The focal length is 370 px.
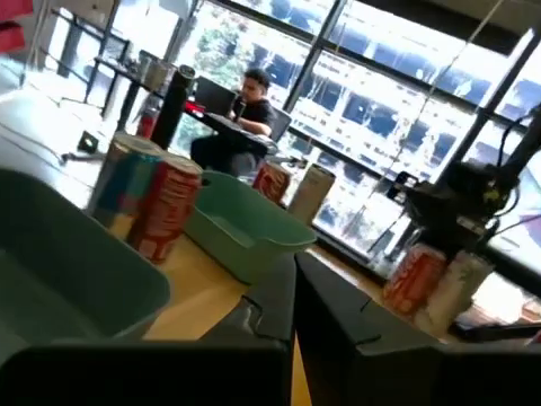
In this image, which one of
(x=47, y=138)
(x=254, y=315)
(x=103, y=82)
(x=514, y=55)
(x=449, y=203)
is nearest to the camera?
(x=254, y=315)

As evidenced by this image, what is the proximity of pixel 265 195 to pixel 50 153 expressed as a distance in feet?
8.23

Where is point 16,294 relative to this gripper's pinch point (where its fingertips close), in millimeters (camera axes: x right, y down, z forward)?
(-218, 57, 182)

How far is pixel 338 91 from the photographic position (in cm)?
372.0

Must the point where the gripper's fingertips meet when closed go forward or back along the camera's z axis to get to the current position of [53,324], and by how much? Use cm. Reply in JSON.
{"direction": "forward", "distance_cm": 17.4}

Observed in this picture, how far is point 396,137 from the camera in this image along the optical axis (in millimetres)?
3462

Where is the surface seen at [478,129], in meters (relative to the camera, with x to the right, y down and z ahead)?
(1.496, -0.532, 2.699)

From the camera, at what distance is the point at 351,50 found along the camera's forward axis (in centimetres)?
351.8

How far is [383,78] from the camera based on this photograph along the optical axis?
138.17 inches

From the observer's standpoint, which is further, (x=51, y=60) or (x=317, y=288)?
(x=51, y=60)

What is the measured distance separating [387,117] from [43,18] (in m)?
3.96

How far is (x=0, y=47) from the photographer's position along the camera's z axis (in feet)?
11.90

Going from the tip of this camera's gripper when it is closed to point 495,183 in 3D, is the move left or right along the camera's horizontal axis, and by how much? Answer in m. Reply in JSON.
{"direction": "right", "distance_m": 0.352}

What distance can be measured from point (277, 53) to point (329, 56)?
624 mm

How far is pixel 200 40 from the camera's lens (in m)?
4.23

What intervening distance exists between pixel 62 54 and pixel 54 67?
18.9cm

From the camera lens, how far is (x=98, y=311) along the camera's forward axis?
0.30 meters

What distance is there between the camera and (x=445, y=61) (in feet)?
10.13

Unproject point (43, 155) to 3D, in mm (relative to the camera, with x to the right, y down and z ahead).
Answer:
(-1625, -342, 2515)

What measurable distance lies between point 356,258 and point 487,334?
0.27 m

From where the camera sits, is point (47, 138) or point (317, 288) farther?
point (47, 138)

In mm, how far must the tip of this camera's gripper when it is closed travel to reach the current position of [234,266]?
392

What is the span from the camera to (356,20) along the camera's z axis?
3461mm

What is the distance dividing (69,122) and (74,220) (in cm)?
362.2

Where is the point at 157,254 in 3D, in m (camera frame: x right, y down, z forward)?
(-0.136, 0.061, 0.428)

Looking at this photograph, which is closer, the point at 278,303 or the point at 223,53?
the point at 278,303

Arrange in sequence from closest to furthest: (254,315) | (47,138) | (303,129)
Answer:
(254,315) → (47,138) → (303,129)
